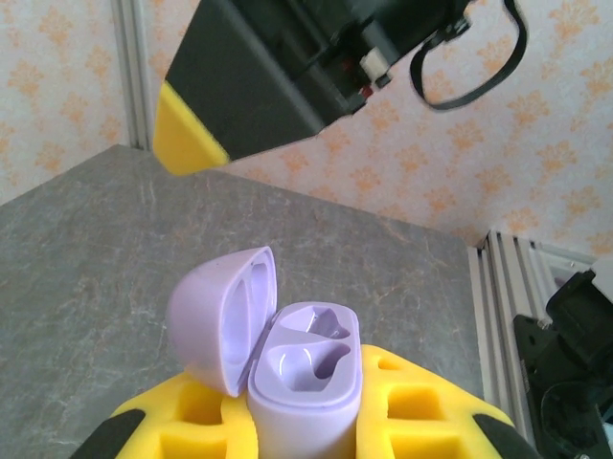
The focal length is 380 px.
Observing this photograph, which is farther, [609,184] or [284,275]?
[609,184]

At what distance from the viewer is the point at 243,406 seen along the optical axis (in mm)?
63

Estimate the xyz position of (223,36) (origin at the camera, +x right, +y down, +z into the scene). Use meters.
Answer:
(-0.026, -0.064, 0.124)

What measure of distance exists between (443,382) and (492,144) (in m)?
0.635

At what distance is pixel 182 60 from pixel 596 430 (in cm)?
50.9

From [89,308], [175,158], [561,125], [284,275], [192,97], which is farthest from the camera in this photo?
[561,125]

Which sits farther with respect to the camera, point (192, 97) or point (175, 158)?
point (175, 158)

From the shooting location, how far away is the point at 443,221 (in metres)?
0.708

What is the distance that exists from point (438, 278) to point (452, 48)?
1.133ft

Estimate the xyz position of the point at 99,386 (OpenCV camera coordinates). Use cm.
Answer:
(-19.6, 15.2, 36.1)

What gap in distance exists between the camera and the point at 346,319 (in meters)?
0.089

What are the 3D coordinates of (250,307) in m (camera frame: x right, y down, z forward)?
(-0.011, 0.016, 0.079)

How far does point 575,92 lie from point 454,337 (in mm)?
399

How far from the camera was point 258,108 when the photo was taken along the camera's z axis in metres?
0.130

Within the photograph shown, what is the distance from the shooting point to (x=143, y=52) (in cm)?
70.3

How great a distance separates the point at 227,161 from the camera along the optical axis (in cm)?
13.7

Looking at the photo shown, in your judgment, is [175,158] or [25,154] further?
[25,154]

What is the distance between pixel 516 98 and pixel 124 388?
64.5 centimetres

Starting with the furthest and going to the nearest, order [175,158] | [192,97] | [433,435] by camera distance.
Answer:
[175,158], [192,97], [433,435]

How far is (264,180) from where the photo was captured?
2.572 feet

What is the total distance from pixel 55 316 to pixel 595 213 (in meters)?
0.800

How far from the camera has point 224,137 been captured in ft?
0.439

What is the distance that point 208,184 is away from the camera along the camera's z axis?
2.257 ft
